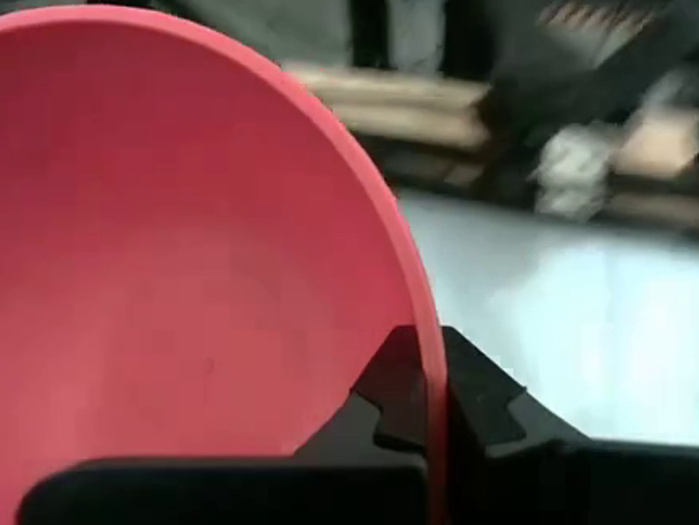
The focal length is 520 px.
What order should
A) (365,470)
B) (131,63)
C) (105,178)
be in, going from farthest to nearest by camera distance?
1. (105,178)
2. (131,63)
3. (365,470)

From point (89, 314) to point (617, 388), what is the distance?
403 millimetres

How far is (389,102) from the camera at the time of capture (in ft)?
1.872

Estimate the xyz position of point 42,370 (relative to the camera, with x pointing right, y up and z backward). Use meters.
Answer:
(-0.090, -0.032, -0.156)

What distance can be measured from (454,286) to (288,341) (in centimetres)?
35.8

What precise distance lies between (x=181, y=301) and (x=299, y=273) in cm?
3.9

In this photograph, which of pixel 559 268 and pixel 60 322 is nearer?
pixel 60 322

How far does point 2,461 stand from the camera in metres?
0.147

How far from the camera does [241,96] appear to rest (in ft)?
0.387

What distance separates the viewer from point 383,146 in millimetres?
564

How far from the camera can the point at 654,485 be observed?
1.35 inches

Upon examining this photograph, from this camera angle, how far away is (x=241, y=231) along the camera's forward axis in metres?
0.149

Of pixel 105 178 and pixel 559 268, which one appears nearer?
pixel 105 178

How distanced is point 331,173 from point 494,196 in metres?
0.439

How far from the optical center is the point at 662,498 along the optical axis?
0.112ft

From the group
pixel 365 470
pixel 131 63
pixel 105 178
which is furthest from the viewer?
pixel 105 178

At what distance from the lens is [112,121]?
13.5 cm

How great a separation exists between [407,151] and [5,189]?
0.449 m

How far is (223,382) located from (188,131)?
2.75 inches

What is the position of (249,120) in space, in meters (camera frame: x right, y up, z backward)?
(-0.023, 0.033, -0.123)

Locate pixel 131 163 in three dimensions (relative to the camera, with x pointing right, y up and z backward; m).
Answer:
(-0.060, 0.027, -0.145)

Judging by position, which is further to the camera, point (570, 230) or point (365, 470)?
point (570, 230)

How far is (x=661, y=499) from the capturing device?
3.4 cm
